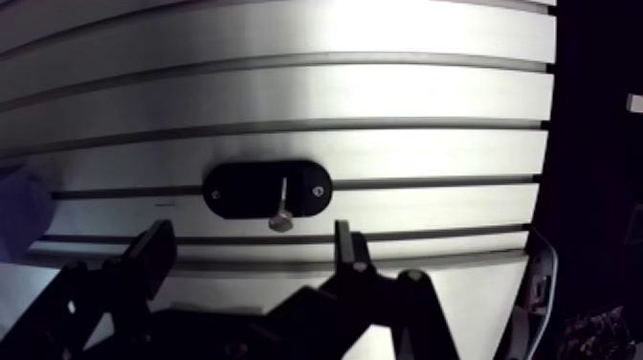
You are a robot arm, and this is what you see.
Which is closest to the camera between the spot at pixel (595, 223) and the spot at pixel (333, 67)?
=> The spot at pixel (333, 67) sits closer.
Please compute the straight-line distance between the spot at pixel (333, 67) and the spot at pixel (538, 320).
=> I'd say 33.4 cm.
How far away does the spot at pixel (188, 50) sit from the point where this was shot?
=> Approximately 25.0 cm.
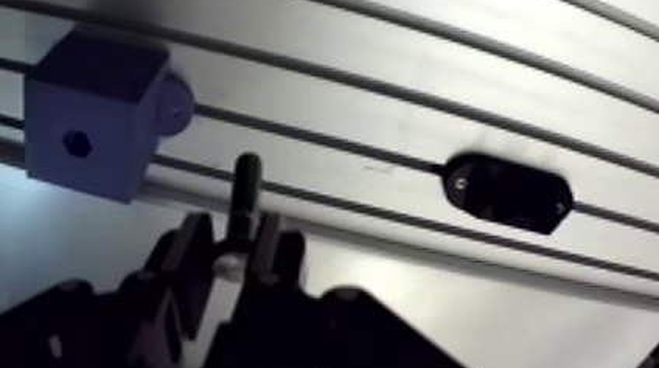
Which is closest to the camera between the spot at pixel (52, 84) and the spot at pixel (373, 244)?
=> The spot at pixel (52, 84) sits closer.
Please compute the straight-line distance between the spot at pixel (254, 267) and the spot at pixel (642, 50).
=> I'd say 33.3 cm.
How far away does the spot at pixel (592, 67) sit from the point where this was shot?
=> Approximately 36.8 cm.
